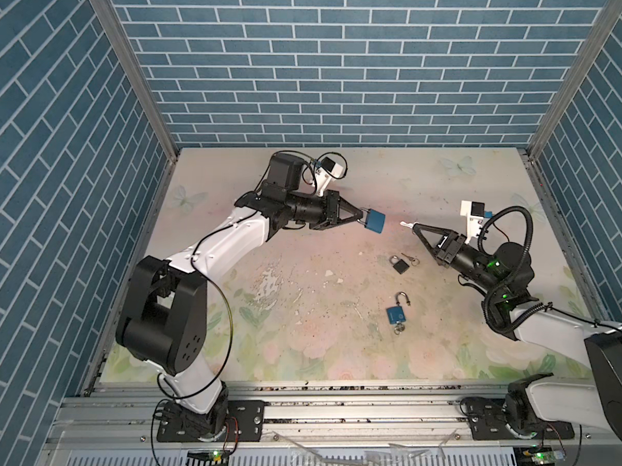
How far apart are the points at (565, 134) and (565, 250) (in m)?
0.344
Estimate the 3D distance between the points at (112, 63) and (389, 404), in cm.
103.0
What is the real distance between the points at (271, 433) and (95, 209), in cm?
62.5
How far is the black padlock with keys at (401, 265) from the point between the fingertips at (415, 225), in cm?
21.5
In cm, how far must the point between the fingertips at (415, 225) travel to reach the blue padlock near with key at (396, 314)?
23.4
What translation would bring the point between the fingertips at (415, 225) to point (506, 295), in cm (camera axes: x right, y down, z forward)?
14.2, 11.2, -11.7
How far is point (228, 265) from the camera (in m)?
0.558
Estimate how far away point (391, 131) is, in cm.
121.1
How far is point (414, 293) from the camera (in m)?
0.934
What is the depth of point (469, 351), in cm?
84.7
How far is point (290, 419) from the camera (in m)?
0.768
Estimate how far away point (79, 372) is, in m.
0.830
